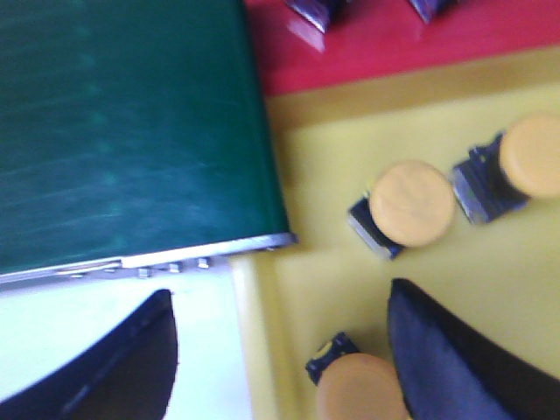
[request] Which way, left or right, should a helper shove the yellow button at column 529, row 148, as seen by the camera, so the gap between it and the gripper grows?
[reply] Right.
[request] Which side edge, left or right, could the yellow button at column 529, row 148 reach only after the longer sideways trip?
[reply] Left.
